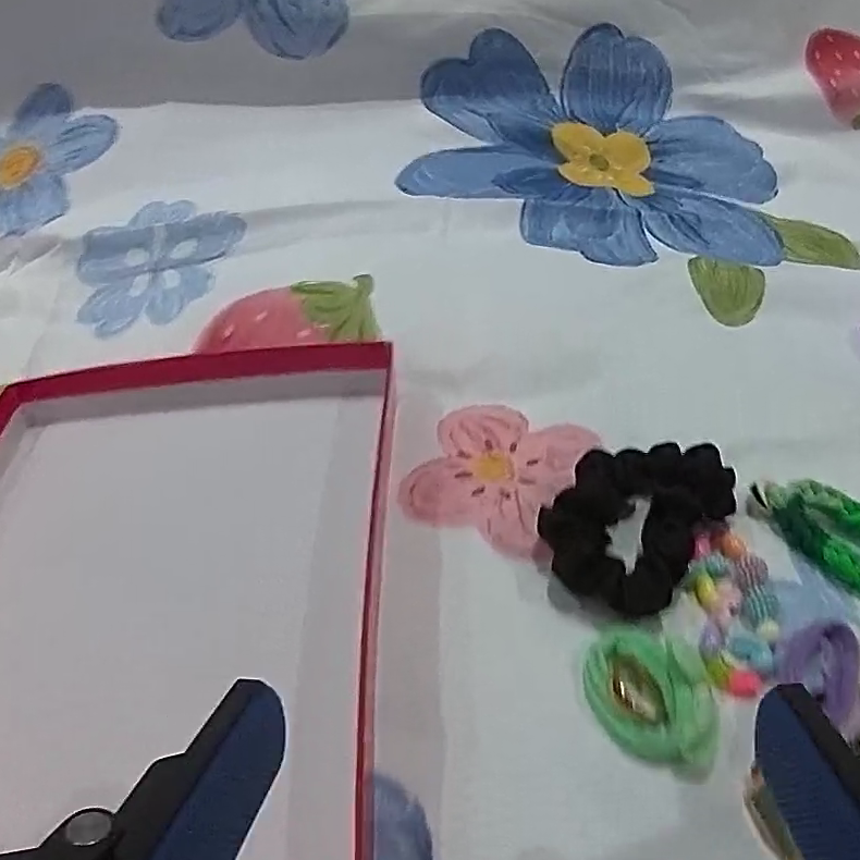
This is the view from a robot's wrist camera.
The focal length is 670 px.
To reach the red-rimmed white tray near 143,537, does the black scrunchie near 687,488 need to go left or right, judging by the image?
left
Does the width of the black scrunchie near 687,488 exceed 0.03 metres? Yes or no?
yes
